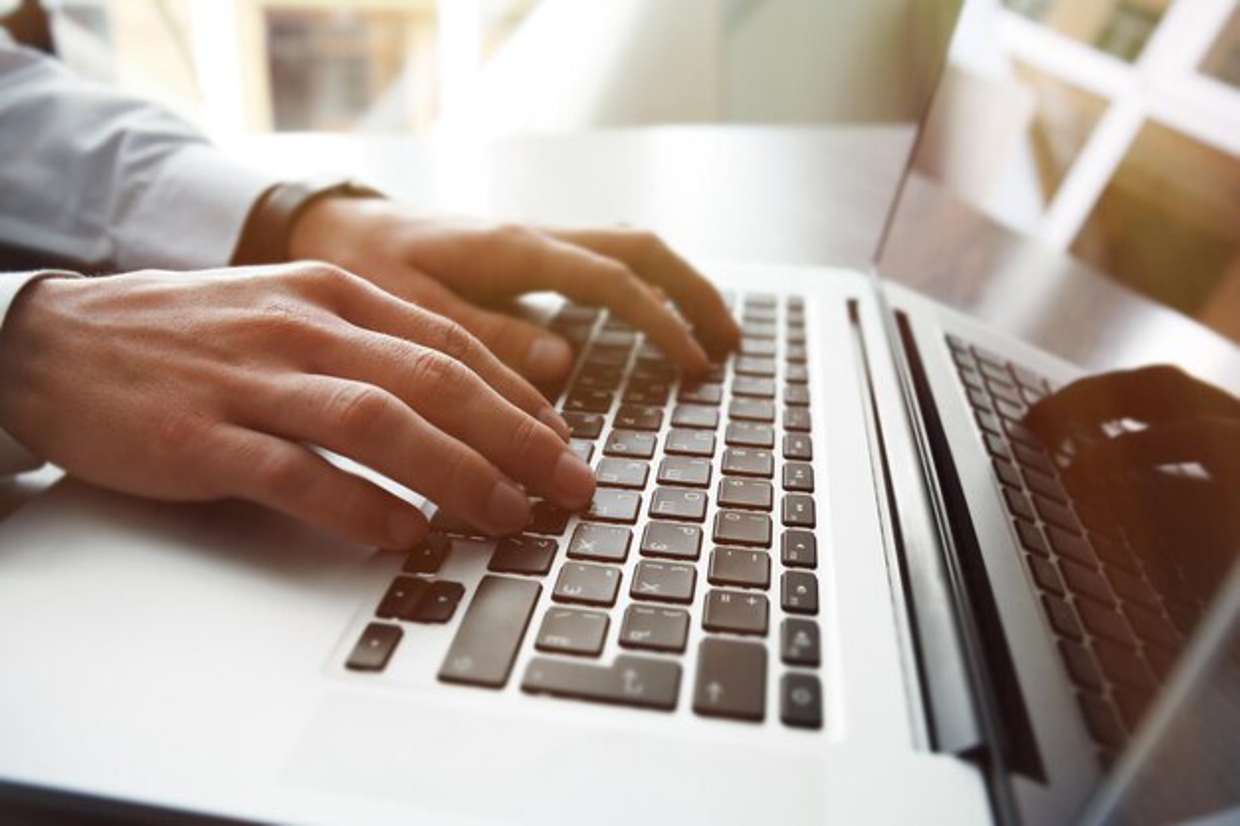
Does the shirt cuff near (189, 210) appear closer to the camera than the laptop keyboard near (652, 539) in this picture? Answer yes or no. No.
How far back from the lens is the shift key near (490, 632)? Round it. 28 cm.
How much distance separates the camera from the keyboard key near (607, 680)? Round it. 26 cm.
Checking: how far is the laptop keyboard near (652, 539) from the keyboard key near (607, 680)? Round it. 6 cm.
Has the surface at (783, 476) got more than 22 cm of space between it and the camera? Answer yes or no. Yes.
